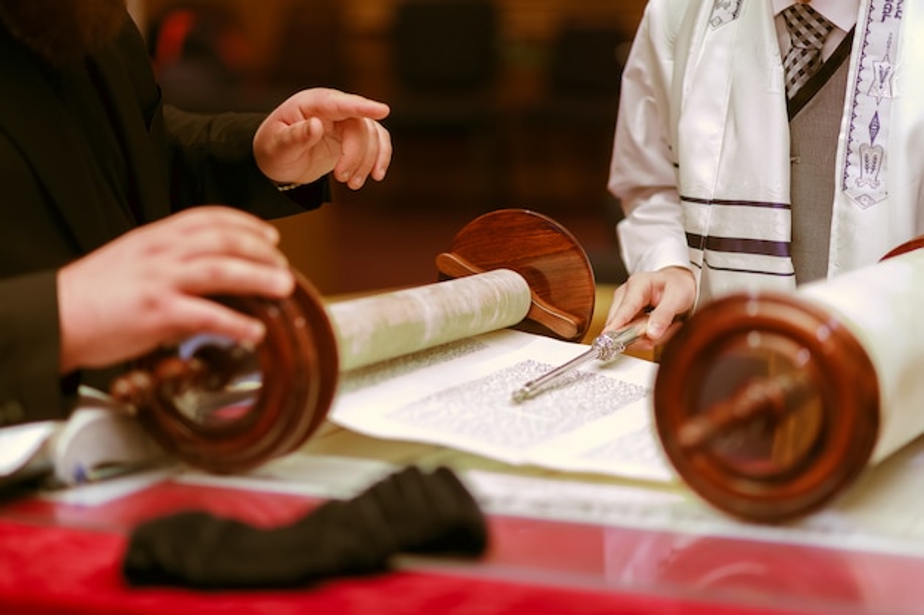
From one end to the other, the black velvet fabric is roughly 1 foot.
The estimated depth of the gray vest from the camera is 8 feet.
From the viewpoint of this photo, the black velvet fabric is 4 feet away.
